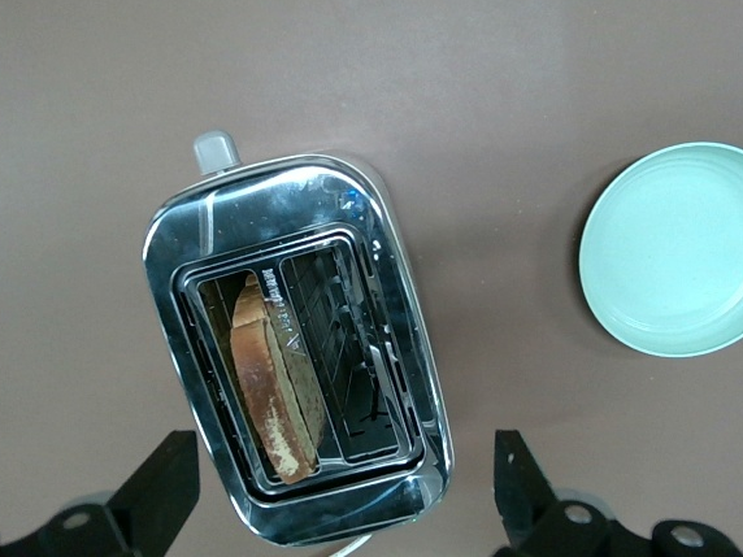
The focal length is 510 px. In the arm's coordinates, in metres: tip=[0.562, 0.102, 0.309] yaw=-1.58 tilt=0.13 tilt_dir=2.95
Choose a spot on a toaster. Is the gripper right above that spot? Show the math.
Toaster: pixel (389, 325)
Going straight down, the gripper lands at: (367, 305)
Offset right in the image ≈ 0.013 m
Offset up in the image ≈ -0.012 m
Image right, in the arm's axes = (cos(yaw), sin(yaw)) = (cos(-1.58), sin(-1.58)) = (-0.009, -1.000)
Image up, in the arm's axes = (-sin(yaw), cos(yaw)) = (1.000, -0.009)
Move = offset right × image right + offset up × image up = 0.013 × (-0.009, -1.000) + (-0.012) × (1.000, -0.009) = (-0.012, -0.013) m
Goal = tip + move = (0.562, 0.102) + (-0.012, -0.013) = (0.550, 0.089) m
Length of the move = √((-0.012)² + (-0.013)²) = 0.018 m
Lined up (within 0.02 m)? 0.018 < 0.02, so yes
